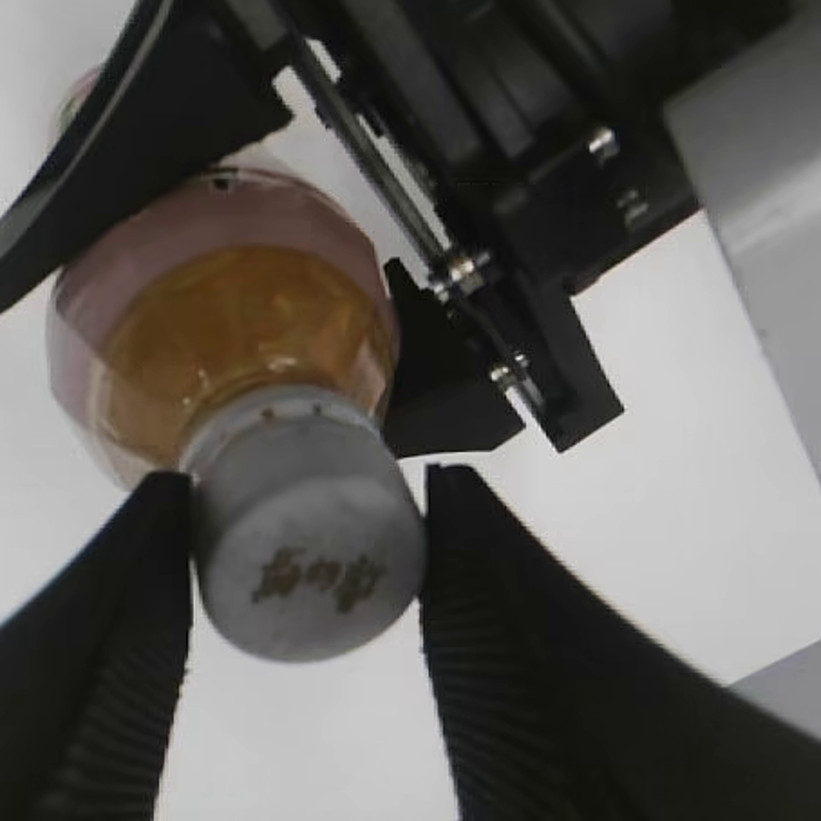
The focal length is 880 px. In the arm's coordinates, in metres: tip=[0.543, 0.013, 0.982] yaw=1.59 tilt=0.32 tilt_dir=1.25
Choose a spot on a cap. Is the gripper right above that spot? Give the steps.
Cap: pixel (315, 561)
Where the gripper would land: (312, 540)
Error right in the image ≈ -0.003 m
Error up in the image ≈ 0.007 m (as if seen from straight overhead; perspective puts the point's pixel below the landing spot)
Image right, in the arm's axes = (cos(yaw), sin(yaw)) = (cos(1.59), sin(1.59)) = (-0.019, 1.000)
Image up, in the arm's axes = (-sin(yaw), cos(yaw)) = (-1.000, -0.019)
Move = error right × image right + error up × image up = -0.003 × (-0.019, 1.000) + 0.007 × (-1.000, -0.019) = (-0.007, -0.003) m
New position = tip + move = (0.543, 0.013) + (-0.007, -0.003) = (0.536, 0.010) m
Length of the move = √((-0.007)² + (-0.003)²) = 0.008 m
Lined up (within 0.02 m)? 0.008 < 0.02, so yes
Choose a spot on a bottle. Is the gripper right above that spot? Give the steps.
Bottle: pixel (228, 342)
Where the gripper would land: (312, 540)
Error right in the image ≈ -0.004 m
Error up in the image ≈ 0.017 m
Image right, in the arm's axes = (cos(yaw), sin(yaw)) = (cos(1.59), sin(1.59)) = (-0.019, 1.000)
Image up, in the arm's axes = (-sin(yaw), cos(yaw)) = (-1.000, -0.019)
Move = error right × image right + error up × image up = -0.004 × (-0.019, 1.000) + 0.017 × (-1.000, -0.019) = (-0.017, -0.004) m
New position = tip + move = (0.543, 0.013) + (-0.017, -0.004) = (0.526, 0.009) m
Length of the move = √((-0.017)² + (-0.004)²) = 0.017 m
Lined up (within 0.02 m)? 0.017 < 0.02, so yes
